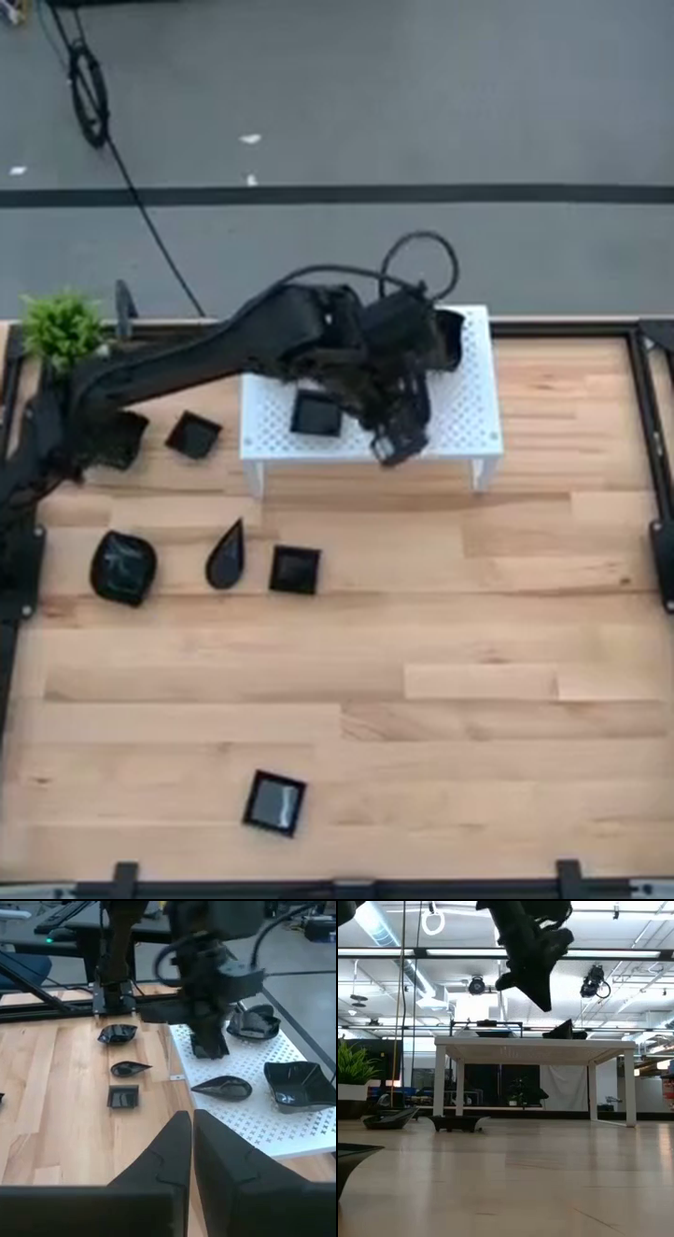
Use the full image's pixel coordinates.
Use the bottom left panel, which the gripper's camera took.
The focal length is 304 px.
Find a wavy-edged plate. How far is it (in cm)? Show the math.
Pixel: (300, 1083)
Opposite edges: (270, 1086), (332, 1086)
Size in the image = 332 − 270 = 62 px
True size ≈ 8.3 cm
Depth = focal length × true size ÷ size in the image = 304 × 8.3 ÷ 62 = 40.7 cm
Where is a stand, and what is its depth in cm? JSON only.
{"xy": [259, 1121], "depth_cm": 42.1}
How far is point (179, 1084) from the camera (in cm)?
67.5
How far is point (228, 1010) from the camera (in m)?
0.41
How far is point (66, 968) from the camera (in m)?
2.91
